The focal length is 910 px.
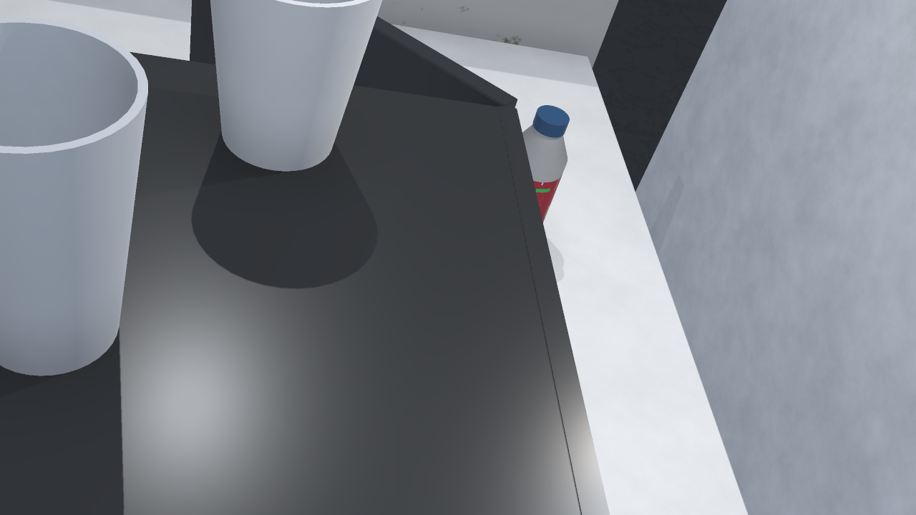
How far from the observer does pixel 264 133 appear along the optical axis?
0.422 m

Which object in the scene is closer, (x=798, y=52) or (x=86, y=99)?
(x=86, y=99)

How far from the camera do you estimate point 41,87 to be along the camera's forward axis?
306 millimetres

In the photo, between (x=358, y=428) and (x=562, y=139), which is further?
(x=562, y=139)

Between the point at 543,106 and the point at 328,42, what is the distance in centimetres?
43.4

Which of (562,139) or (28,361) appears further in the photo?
(562,139)

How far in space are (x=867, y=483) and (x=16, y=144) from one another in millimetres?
750

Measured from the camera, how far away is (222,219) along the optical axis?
408 mm

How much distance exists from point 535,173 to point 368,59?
26.7 centimetres

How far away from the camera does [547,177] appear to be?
0.808 meters

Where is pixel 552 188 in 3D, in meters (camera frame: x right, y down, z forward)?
(0.086, -0.063, 0.823)

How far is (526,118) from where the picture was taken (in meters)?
1.028

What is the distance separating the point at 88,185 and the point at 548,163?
1.861ft

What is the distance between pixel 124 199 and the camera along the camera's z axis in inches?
11.49

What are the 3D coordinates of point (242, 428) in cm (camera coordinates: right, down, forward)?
(-7.9, 6.3, 33.2)

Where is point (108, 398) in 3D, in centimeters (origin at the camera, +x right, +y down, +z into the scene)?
(-12.7, 5.1, 32.8)

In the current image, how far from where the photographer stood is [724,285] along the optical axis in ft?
3.542

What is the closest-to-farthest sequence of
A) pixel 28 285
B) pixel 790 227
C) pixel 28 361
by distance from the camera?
pixel 28 285, pixel 28 361, pixel 790 227

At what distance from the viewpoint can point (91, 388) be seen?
12.96 inches

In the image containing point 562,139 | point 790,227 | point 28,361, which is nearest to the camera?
point 28,361

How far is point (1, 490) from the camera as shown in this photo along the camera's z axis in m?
0.294

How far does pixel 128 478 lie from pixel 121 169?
10.7cm

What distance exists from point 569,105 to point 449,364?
74.0cm
